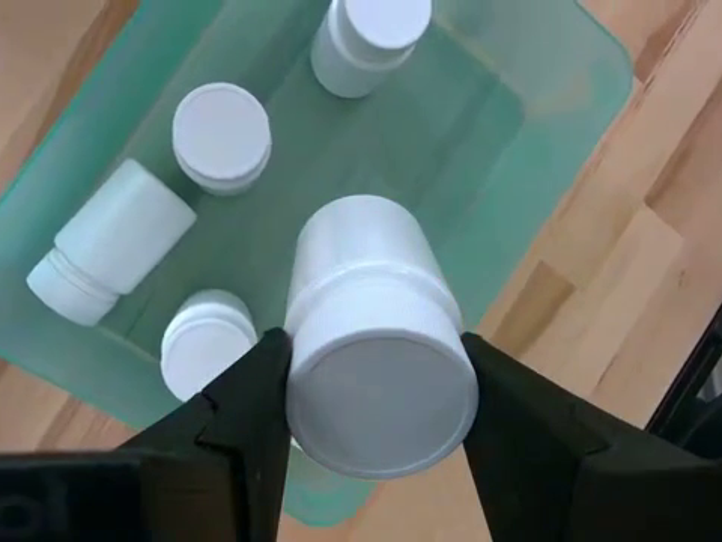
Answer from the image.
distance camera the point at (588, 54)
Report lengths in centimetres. about 23.6 centimetres
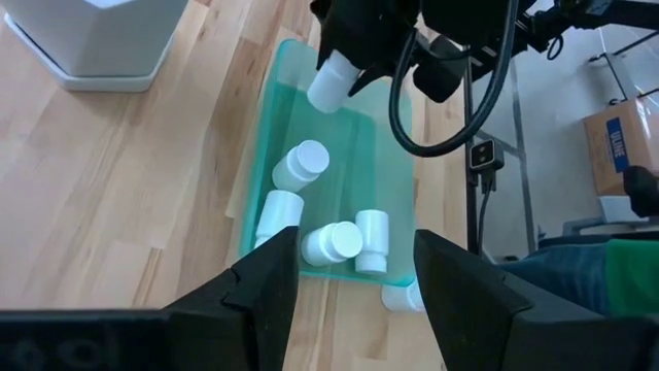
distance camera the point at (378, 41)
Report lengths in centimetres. about 23.3 centimetres
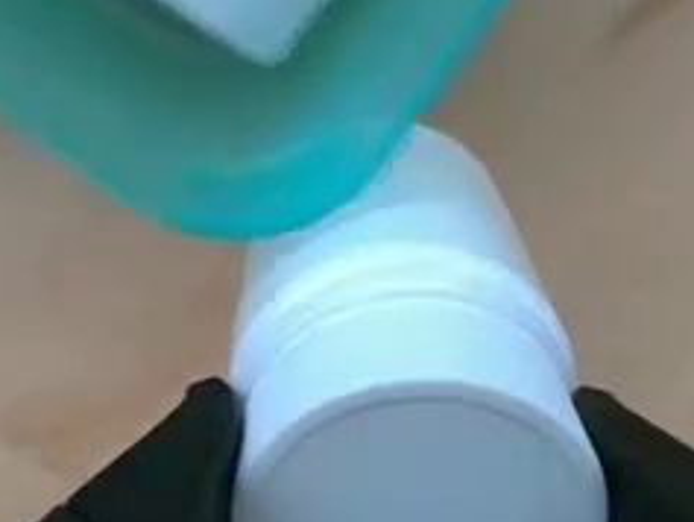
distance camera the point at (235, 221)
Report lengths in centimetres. about 11.1 centimetres
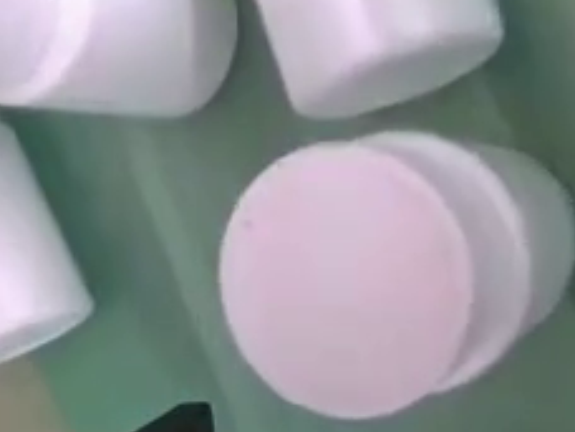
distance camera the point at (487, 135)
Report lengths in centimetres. about 16.3 centimetres
